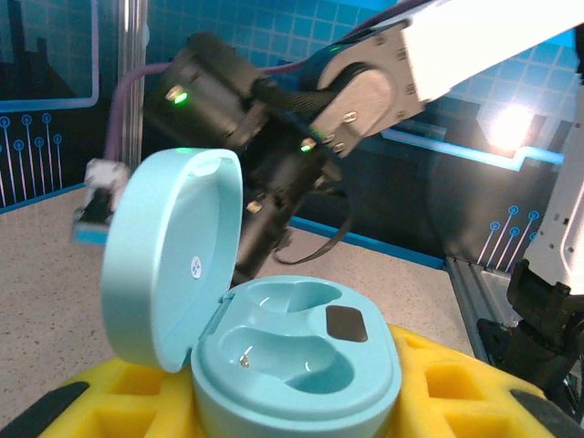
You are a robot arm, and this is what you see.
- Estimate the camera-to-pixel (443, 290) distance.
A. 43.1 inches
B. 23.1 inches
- B
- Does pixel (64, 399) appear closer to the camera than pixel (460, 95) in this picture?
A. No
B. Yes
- B
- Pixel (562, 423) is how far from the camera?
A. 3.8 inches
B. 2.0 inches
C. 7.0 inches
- B
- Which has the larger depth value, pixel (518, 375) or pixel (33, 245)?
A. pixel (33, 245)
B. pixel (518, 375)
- A
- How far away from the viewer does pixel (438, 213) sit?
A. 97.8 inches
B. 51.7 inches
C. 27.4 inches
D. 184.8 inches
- C
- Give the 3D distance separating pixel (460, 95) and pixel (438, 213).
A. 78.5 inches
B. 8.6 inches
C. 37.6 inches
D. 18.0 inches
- B
